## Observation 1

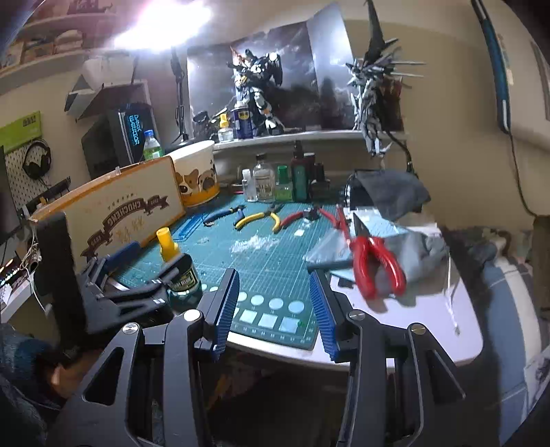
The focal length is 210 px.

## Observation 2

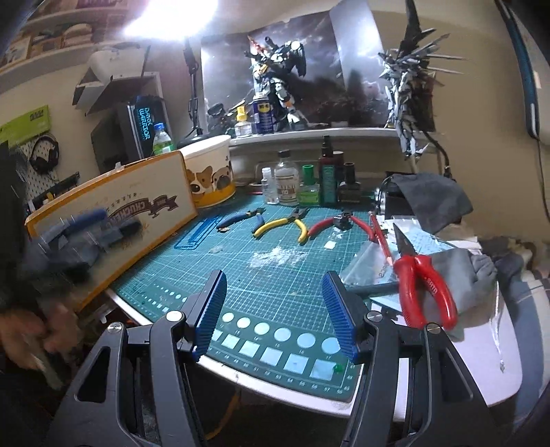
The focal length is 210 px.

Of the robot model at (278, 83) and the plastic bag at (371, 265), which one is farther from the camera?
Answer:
the robot model
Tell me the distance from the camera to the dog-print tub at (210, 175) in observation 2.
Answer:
45.9cm
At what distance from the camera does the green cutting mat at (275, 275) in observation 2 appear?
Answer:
24.9cm
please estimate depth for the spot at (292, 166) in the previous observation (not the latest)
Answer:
43.3cm
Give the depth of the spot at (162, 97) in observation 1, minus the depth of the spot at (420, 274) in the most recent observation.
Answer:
53.1cm
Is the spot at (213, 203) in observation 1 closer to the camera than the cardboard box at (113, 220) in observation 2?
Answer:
no
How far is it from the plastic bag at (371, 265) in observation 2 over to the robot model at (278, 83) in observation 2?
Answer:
46.5cm
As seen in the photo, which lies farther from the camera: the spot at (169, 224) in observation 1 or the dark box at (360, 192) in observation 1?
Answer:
the spot at (169, 224) in observation 1
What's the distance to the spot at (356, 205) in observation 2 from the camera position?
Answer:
38.6cm
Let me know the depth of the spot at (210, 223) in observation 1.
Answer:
42.4cm
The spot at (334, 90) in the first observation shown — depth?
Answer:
48.9cm
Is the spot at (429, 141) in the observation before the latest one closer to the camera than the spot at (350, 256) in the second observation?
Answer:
no
